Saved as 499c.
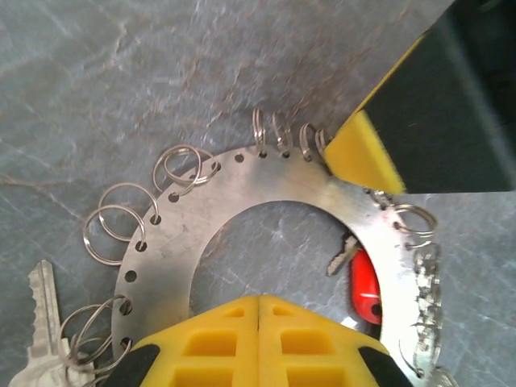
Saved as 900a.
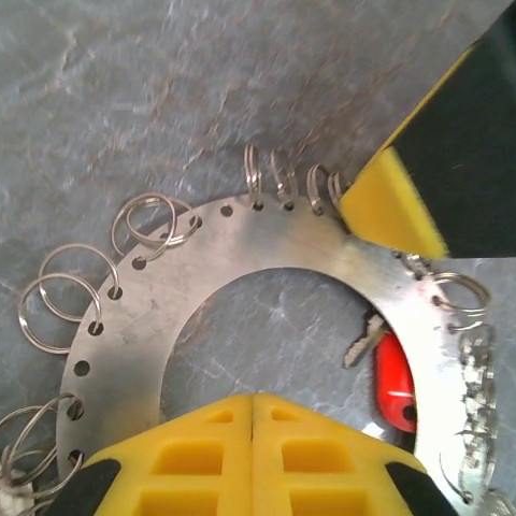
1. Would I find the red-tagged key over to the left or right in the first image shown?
right
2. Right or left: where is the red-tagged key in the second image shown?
right
